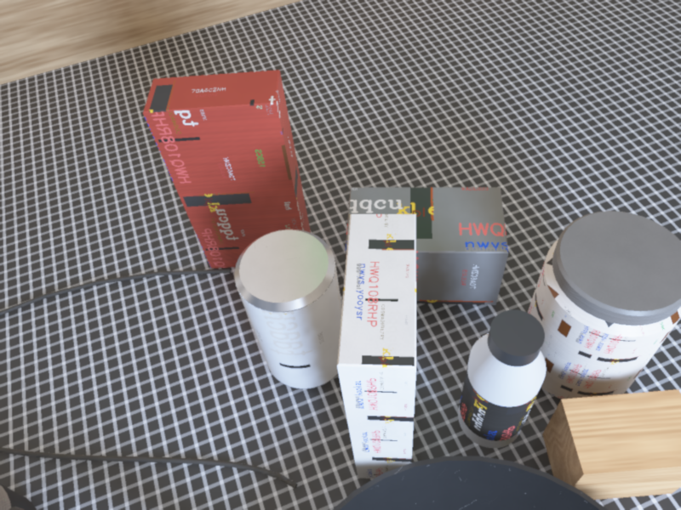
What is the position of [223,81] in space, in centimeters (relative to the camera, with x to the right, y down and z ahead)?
(-8.1, -12.0, 40.6)

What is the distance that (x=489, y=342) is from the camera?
33.7cm

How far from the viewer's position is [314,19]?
76.9cm

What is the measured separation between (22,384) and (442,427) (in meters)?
0.338

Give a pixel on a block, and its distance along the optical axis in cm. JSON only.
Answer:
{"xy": [617, 444], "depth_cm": 35.3}

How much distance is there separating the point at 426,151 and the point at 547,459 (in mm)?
321

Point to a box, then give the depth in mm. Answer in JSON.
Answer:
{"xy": [229, 157], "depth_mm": 426}

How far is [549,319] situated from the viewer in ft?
1.252

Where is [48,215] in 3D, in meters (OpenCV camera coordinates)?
(-0.294, -0.040, 0.593)

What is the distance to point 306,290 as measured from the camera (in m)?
0.366

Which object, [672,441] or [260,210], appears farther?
[260,210]

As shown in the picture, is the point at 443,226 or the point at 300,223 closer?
the point at 443,226

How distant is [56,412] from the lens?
46.2 cm

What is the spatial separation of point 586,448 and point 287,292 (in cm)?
20.3

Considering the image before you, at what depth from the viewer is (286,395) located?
455 millimetres

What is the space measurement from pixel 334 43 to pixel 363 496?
554 mm

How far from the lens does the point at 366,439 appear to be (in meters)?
0.349

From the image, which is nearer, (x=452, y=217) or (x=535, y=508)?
(x=535, y=508)

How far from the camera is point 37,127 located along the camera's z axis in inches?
26.79
